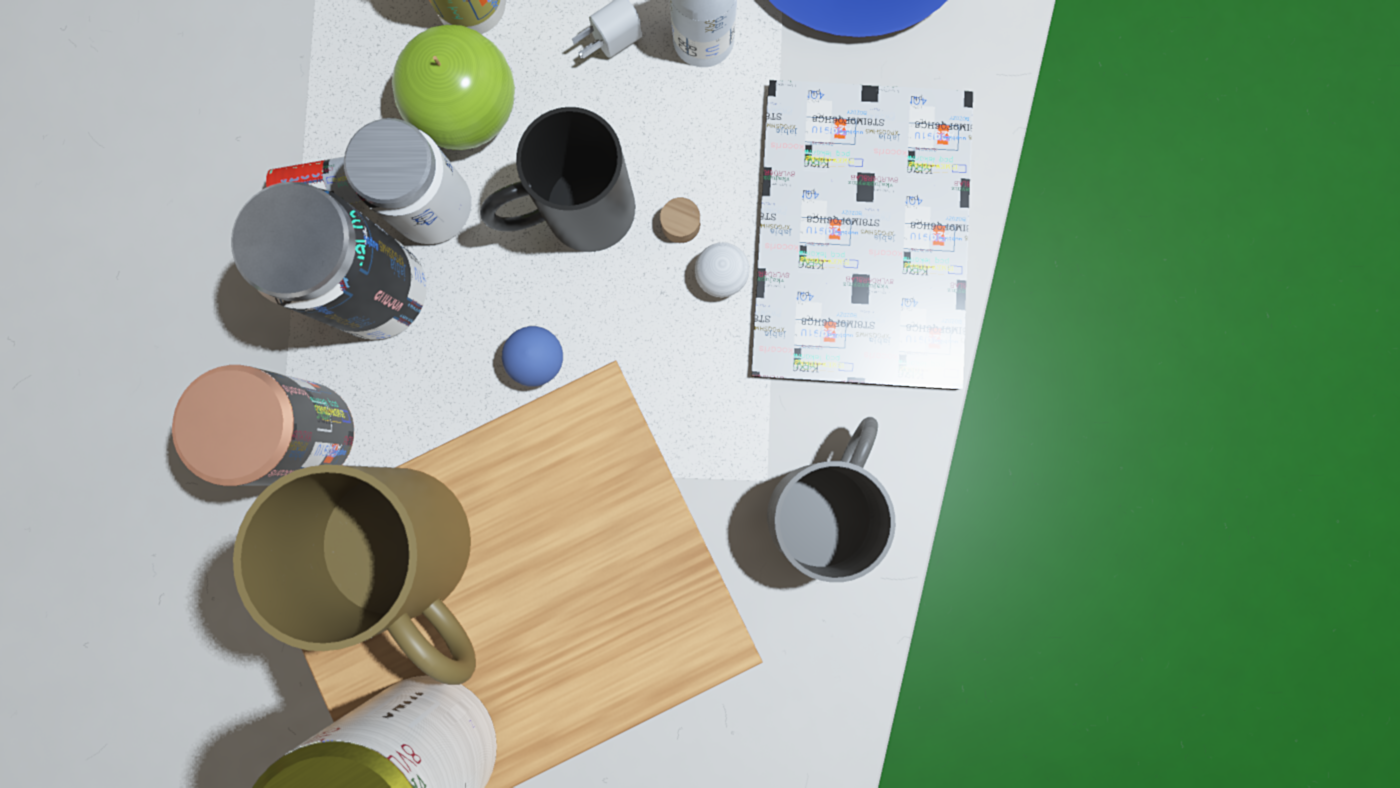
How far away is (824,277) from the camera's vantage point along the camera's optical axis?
0.68 metres

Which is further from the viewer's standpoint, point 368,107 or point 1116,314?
point 1116,314

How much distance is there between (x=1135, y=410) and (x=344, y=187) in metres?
1.23

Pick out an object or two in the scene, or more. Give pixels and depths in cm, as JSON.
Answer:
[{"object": "cylinder", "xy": [680, 220], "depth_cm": 67.7}, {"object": "mug", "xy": [569, 175], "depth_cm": 69.8}]

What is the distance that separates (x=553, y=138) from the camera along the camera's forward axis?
2.068 ft

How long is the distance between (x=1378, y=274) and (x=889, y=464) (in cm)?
124.2

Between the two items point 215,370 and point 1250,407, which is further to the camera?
point 1250,407

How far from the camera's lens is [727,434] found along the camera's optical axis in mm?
684

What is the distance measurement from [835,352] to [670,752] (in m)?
0.30

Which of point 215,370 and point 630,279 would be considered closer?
point 215,370

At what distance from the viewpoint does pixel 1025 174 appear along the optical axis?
1.50 meters

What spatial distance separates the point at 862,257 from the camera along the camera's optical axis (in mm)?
684

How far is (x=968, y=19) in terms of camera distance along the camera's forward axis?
71.1 centimetres

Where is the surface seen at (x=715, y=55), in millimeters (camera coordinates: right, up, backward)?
(11, 246, -692)

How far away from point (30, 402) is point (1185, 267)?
4.884ft

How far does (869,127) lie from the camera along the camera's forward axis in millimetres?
692

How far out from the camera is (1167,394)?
146.9 centimetres

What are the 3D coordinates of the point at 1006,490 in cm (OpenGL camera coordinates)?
(46.8, -14.7, -145.8)
